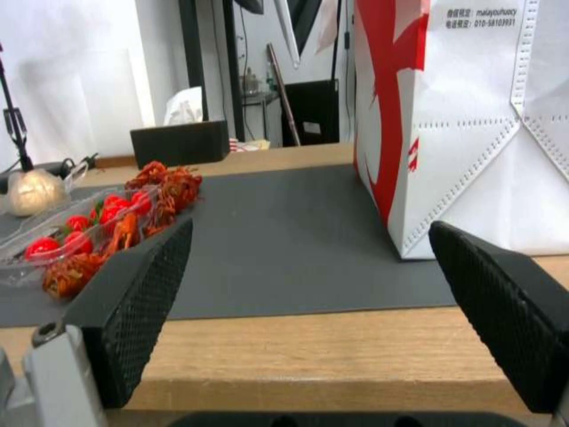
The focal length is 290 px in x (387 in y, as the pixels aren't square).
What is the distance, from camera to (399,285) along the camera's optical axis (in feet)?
0.820

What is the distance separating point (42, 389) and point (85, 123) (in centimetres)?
99.8

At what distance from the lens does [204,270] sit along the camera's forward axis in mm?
307

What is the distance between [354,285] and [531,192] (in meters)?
0.165

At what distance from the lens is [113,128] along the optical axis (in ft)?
2.661

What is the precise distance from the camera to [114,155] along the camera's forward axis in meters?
0.833

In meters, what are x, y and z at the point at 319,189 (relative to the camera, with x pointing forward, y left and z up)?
(0.481, -0.058, 0.032)

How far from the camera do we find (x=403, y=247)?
0.272 meters

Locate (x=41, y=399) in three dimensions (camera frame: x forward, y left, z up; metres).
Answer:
(0.060, 0.051, -0.029)

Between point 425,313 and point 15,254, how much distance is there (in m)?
0.441

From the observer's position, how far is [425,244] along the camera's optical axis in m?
0.269

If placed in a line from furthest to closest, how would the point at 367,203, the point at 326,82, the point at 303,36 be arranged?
1. the point at 326,82
2. the point at 303,36
3. the point at 367,203

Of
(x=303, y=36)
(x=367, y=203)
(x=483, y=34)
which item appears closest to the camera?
(x=483, y=34)

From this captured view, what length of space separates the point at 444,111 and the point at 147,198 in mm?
397

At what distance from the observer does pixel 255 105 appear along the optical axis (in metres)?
1.829

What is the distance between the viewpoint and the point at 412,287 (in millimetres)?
245

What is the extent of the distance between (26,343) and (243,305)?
0.592ft

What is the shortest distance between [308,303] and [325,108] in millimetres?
2510

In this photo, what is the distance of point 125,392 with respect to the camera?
0.263ft

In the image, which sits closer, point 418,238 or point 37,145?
point 418,238

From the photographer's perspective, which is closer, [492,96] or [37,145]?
[492,96]

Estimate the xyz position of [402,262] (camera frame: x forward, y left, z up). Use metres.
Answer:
(0.277, -0.112, -0.034)

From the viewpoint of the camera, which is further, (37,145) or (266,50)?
(266,50)
